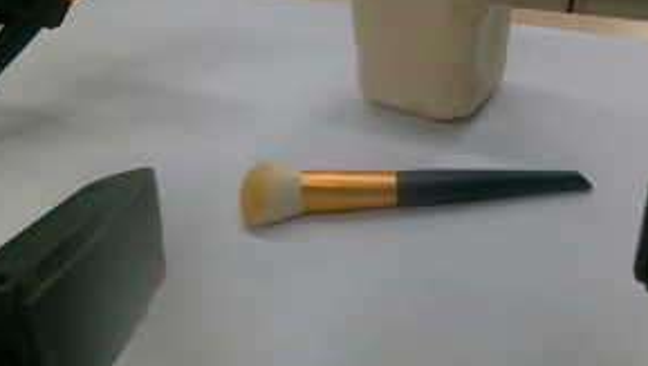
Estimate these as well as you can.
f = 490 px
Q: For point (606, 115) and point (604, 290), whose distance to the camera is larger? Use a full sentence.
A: Of point (606, 115) and point (604, 290), the more distant from the viewpoint is point (606, 115).
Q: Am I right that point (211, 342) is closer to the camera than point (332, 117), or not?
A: Yes.
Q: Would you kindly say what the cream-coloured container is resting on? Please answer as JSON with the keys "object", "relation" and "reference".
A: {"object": "cream-coloured container", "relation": "on", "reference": "white table"}
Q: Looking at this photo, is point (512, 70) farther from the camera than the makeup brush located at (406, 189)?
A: Yes.
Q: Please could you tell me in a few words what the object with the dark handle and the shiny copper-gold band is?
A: A makeup brush
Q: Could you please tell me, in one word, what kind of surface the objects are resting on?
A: Table
